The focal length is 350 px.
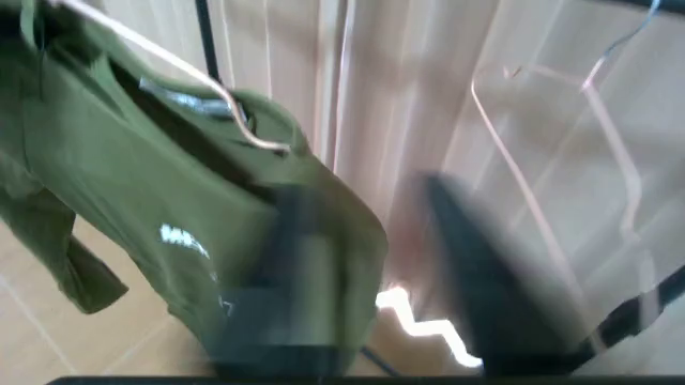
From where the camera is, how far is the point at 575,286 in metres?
0.705

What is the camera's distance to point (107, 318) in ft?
3.557

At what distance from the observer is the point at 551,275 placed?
72.2 centimetres

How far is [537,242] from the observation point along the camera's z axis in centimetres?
68.2

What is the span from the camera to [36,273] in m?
1.149

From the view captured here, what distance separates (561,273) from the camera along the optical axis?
2.304 ft

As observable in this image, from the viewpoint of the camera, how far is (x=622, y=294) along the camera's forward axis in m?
0.657
